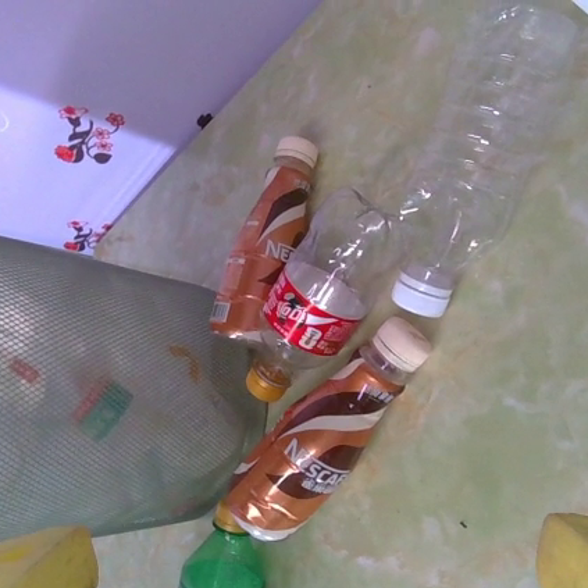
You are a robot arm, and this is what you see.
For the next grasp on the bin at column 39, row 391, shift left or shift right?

left

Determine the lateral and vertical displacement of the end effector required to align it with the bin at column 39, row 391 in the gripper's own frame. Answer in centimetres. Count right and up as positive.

[-16.8, -10.1]

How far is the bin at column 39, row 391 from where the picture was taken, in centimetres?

33.6

